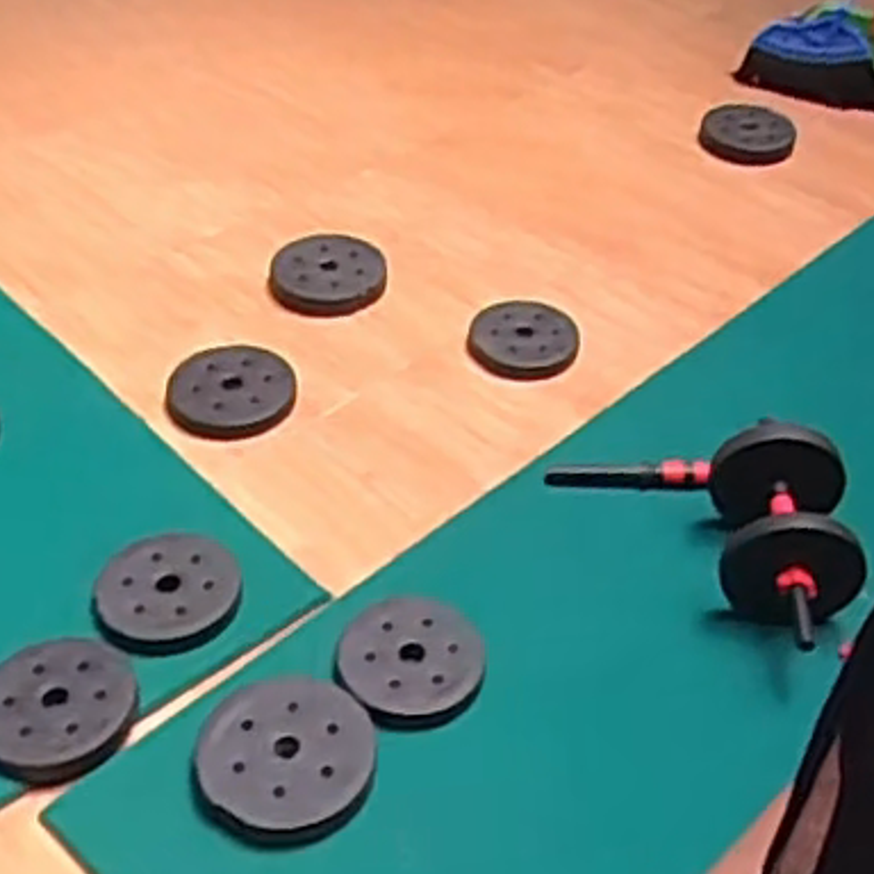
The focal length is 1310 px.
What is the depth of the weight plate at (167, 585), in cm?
163.5
